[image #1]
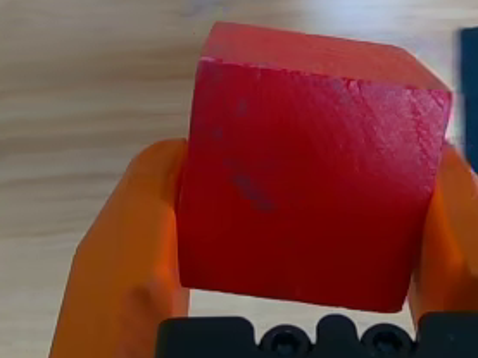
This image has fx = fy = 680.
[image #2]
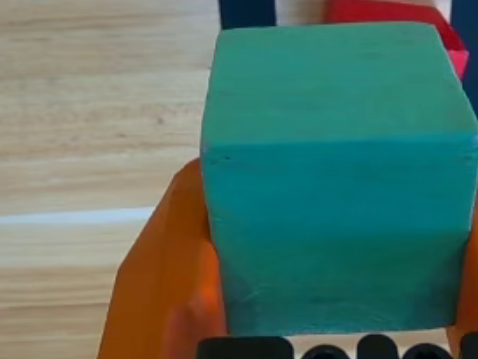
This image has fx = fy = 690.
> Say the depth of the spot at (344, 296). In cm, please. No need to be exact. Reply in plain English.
The camera is 12 centimeters from the spot at (344, 296).
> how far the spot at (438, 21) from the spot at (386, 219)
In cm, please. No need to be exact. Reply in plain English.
I get 15 centimeters.
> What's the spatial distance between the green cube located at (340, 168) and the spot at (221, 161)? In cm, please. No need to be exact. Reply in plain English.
Estimated: 2 centimeters.
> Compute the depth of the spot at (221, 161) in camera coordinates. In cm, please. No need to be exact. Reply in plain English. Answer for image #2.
It's 10 centimeters away.
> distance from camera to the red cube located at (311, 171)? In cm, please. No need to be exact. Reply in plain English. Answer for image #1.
Somewhere near 11 centimeters.
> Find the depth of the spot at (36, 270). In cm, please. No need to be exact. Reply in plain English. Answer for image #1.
Somewhere near 22 centimeters.
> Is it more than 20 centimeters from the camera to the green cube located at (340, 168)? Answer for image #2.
nope
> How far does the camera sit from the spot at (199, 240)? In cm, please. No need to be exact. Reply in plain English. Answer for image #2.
11 centimeters.
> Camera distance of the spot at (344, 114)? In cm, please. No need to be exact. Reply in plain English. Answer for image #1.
Its depth is about 10 centimeters.
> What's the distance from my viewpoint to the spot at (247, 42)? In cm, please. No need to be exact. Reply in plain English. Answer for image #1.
Somewhere near 12 centimeters.
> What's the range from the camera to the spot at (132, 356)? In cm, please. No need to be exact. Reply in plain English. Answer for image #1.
9 centimeters, roughly.
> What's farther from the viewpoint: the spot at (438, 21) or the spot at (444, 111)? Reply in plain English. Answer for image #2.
The spot at (438, 21) is more distant.
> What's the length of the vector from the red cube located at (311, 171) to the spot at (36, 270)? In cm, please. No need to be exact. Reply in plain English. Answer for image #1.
I get 14 centimeters.
